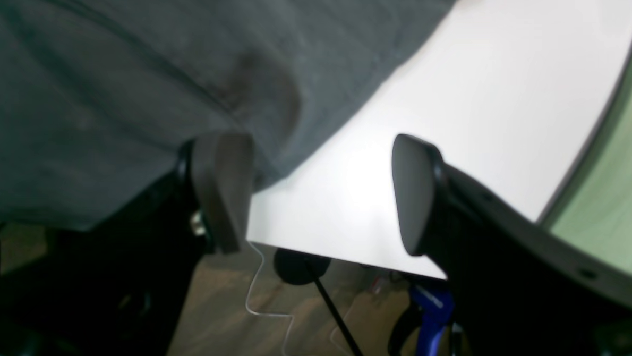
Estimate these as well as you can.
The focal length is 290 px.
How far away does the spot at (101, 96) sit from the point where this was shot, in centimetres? about 11.4 cm
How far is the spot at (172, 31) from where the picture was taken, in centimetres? about 11.3 cm
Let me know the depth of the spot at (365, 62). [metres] about 0.144 m
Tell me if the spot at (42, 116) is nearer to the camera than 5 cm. no
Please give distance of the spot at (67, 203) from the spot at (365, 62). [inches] about 5.8 in
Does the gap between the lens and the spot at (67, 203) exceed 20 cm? no
